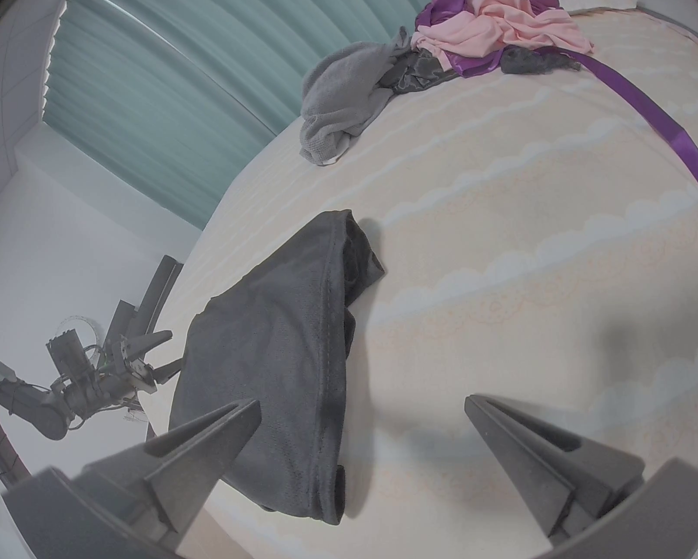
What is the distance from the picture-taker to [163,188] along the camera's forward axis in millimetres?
1873

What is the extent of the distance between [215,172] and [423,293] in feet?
7.492

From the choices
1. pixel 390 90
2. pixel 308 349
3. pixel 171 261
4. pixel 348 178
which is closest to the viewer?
pixel 308 349

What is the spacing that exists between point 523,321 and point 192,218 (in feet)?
9.732

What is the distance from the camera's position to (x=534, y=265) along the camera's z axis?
0.091 m

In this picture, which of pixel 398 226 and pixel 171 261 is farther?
pixel 171 261

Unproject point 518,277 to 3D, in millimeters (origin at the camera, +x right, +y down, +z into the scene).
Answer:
(84, -2, 94)

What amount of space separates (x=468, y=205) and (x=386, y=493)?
0.567 feet

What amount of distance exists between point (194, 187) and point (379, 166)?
2.429 metres

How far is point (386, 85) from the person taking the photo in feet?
1.034

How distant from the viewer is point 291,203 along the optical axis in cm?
33.7

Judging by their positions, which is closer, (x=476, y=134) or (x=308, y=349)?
(x=308, y=349)

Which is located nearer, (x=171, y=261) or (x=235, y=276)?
(x=235, y=276)

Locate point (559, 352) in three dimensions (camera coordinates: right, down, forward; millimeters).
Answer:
(88, 29, 69)

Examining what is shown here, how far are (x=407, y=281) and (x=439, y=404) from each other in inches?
2.89

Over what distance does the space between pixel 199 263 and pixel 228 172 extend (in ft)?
4.990

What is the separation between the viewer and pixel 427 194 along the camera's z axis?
0.529ft

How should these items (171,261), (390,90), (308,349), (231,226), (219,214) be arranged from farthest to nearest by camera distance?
(171,261), (219,214), (231,226), (390,90), (308,349)

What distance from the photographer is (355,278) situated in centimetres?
14.8

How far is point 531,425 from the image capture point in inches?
2.00

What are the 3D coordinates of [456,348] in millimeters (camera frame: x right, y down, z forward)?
(52, 33, 100)

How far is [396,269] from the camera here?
0.482ft

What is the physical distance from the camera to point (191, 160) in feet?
5.369
